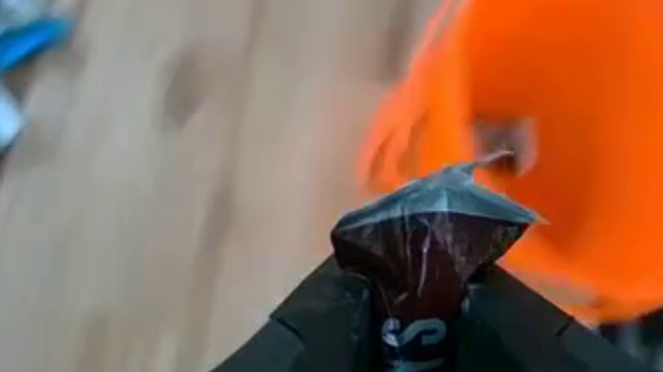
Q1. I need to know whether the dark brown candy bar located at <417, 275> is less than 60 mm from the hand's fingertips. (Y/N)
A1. Y.

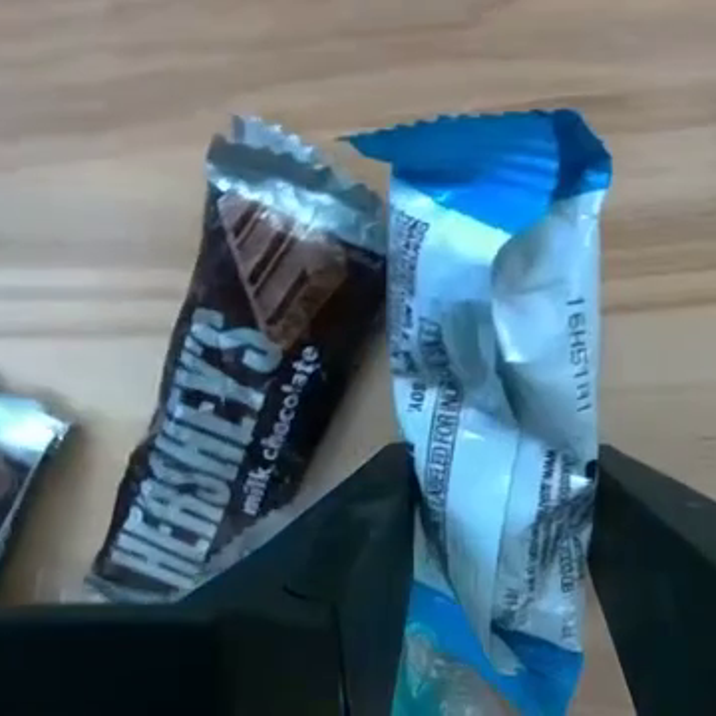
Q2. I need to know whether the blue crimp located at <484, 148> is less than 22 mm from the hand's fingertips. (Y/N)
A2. N.

